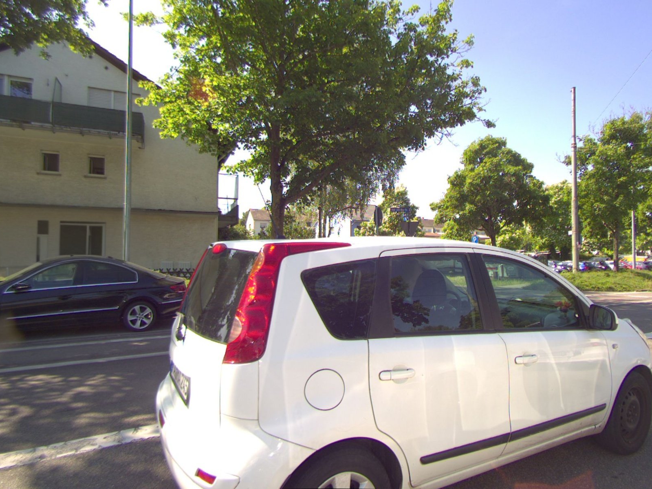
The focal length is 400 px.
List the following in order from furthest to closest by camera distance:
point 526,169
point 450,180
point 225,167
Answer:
point 450,180
point 526,169
point 225,167

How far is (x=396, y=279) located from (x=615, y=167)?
2755cm

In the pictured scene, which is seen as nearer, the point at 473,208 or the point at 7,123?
the point at 7,123

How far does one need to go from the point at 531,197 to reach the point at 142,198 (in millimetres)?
25080

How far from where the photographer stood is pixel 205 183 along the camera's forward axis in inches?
723

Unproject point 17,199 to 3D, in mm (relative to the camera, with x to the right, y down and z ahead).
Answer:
(-11971, -1682, 15772)

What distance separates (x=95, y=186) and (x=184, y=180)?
3509 mm

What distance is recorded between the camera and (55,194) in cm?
1624

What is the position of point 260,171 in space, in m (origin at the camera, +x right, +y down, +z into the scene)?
(-2.64, -2.84, 16.33)

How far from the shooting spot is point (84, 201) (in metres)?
16.6

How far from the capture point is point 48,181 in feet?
53.0

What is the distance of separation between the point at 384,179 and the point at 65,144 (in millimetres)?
15554

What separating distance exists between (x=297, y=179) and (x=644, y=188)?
26608 millimetres

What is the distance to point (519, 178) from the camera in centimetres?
2697

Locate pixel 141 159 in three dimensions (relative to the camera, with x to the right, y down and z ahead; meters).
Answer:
(-7.92, -3.49, 17.39)

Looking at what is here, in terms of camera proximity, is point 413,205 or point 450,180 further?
point 413,205

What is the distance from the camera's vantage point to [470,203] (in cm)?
2710

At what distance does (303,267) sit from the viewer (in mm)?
1836

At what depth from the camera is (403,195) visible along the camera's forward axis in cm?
4610

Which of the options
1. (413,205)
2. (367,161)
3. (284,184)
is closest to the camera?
(367,161)

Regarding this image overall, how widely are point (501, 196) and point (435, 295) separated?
2806 cm

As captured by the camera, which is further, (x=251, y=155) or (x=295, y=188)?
(x=251, y=155)

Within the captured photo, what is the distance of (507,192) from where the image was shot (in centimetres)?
2870
